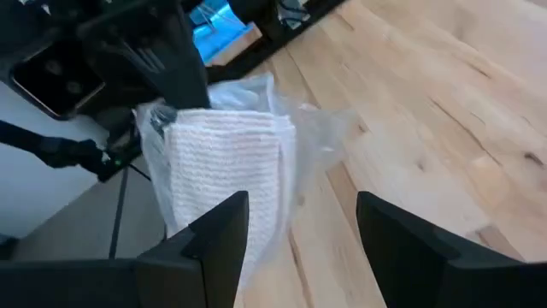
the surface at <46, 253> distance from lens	2.5 metres
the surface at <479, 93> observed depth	0.3 metres
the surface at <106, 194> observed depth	2.4 metres
